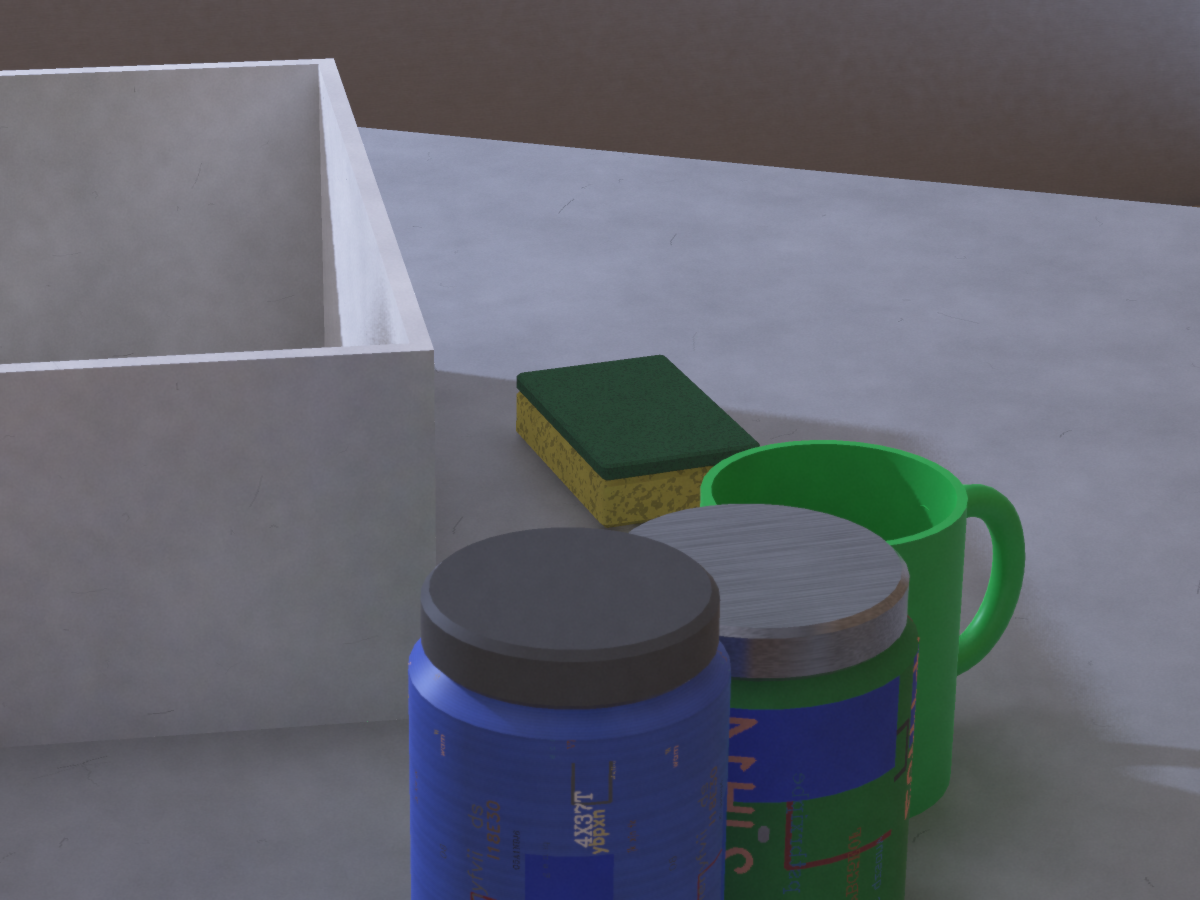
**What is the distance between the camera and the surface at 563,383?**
About 1173mm

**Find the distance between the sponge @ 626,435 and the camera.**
About 1130mm

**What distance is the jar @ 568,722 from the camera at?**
About 725mm

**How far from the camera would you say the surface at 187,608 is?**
About 960mm

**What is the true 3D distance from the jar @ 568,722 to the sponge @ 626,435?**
About 410mm

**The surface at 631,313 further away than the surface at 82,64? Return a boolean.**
False

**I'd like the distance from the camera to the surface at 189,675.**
About 969mm

